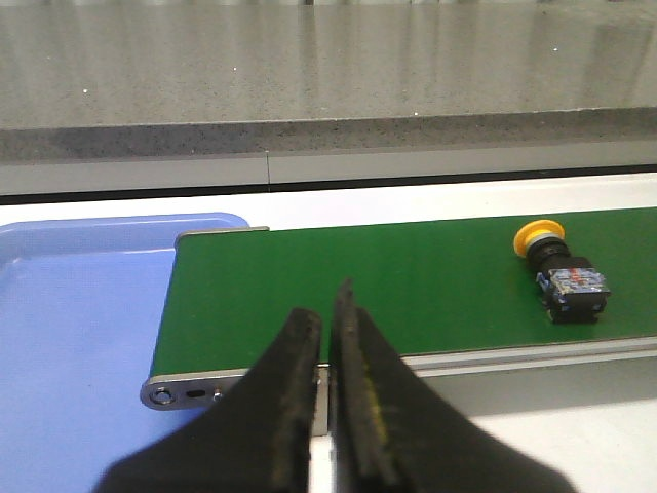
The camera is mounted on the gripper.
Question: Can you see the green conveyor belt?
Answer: yes

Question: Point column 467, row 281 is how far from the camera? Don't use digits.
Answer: three hundred eighty-seven millimetres

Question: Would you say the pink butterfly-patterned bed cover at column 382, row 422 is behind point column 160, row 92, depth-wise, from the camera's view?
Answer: no pink butterfly-patterned bed cover in this image

